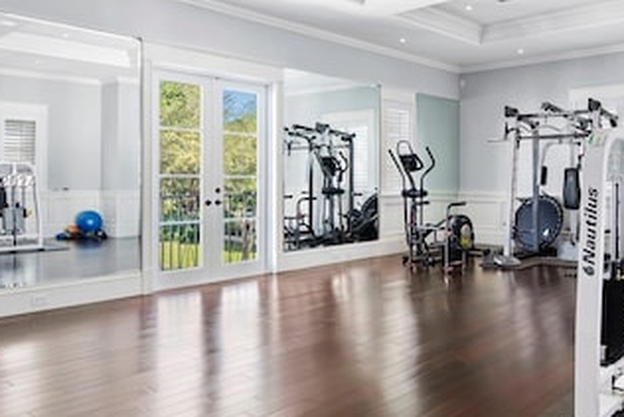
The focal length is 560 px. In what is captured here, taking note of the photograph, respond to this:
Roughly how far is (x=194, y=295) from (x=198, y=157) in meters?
1.60

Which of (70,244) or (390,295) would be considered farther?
(70,244)

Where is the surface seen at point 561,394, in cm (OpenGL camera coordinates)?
(137, -102, -291)

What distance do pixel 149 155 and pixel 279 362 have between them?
10.7ft

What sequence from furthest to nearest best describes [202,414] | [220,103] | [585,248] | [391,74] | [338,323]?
[391,74], [220,103], [338,323], [202,414], [585,248]

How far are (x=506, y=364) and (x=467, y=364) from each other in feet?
0.83

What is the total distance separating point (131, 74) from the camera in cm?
620

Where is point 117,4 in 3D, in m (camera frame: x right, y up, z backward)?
(-1.86, 2.02, -5.90)

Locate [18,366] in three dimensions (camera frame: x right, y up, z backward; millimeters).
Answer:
(-1803, -992, -4026)

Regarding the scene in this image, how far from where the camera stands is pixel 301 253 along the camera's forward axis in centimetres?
766

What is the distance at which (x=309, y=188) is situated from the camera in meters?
9.30

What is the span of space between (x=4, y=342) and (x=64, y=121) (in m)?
3.42

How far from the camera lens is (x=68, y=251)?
7.32 metres

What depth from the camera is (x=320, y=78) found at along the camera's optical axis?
8.05 metres

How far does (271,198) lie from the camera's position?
731 cm

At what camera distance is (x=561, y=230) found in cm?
740

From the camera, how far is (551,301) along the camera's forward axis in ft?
16.8

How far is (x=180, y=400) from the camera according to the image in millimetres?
3243

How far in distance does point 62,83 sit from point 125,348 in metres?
3.63

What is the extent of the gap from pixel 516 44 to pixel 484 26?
54cm

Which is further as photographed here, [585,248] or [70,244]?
[70,244]

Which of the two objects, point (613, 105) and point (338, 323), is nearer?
point (338, 323)

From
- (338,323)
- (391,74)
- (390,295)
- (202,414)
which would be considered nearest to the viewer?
(202,414)
